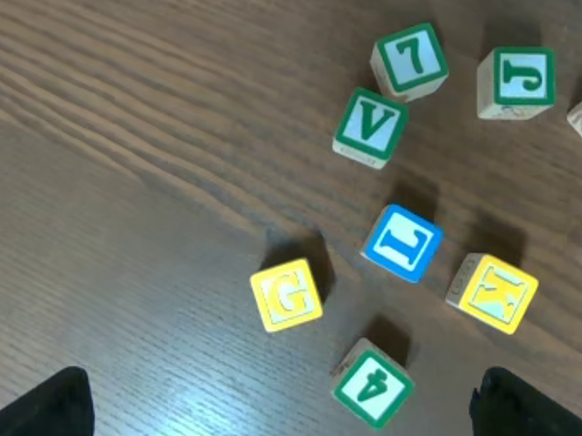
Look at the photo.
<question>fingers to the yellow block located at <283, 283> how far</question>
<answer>~17.6cm</answer>
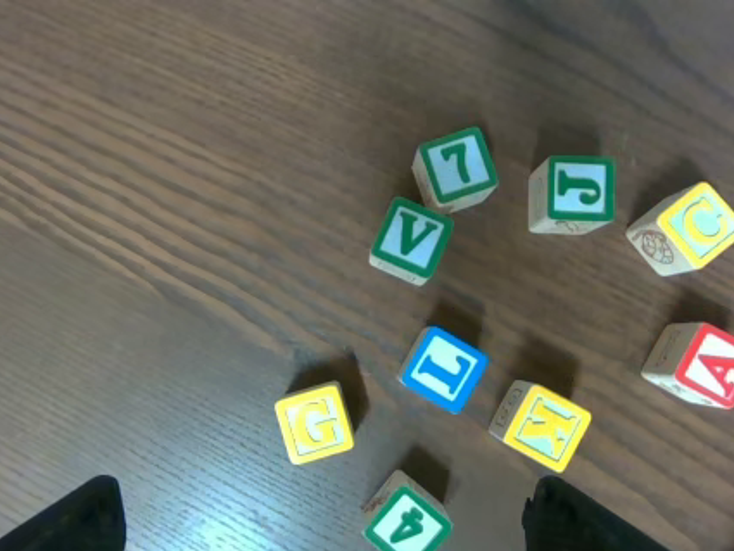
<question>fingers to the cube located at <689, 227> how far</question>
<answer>~23.9cm</answer>
